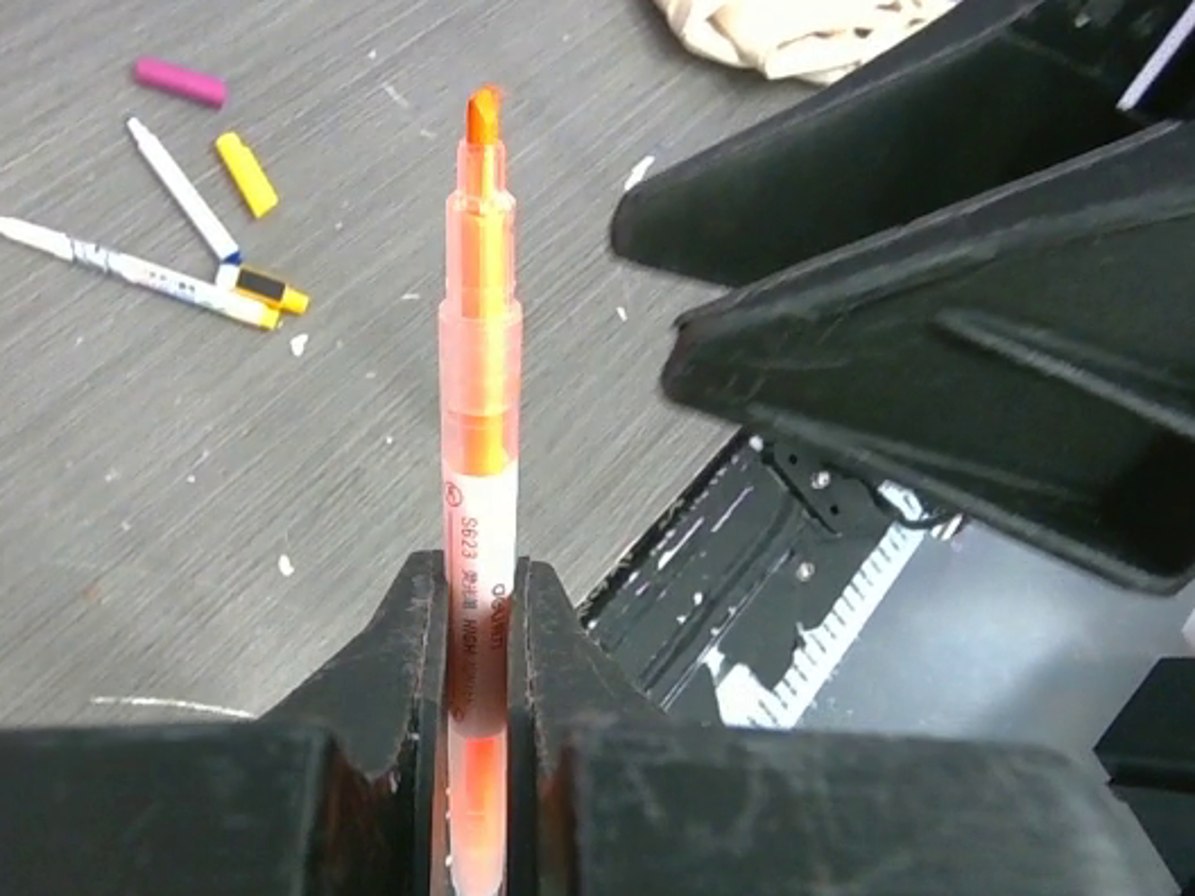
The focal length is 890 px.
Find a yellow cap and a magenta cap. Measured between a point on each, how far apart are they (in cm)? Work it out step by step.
Yellow cap: pixel (241, 159), depth ≈ 42.6 cm
Magenta cap: pixel (155, 73), depth ≈ 41.8 cm
Offset in the image plane ≈ 5.5 cm
Depth offset = 42.6 - 41.8 = 0.8 cm
Distance = sqrt(offset in the image plane^2 + depth offset^2) = sqrt(5.5^2 + 0.8^2) = 5.6 cm
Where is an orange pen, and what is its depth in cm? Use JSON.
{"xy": [480, 322], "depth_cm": 10.4}
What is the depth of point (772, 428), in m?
0.126
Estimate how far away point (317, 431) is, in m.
0.425
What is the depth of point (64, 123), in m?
0.407
